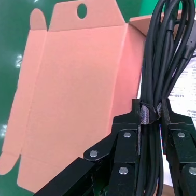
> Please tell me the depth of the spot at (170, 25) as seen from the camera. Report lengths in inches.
5.7 in
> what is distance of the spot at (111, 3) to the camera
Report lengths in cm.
33.1 cm
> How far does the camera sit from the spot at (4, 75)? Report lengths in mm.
593 mm
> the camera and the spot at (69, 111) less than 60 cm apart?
Yep
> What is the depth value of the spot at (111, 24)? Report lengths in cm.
33.4 cm
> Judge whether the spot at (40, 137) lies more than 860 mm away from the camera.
Nope
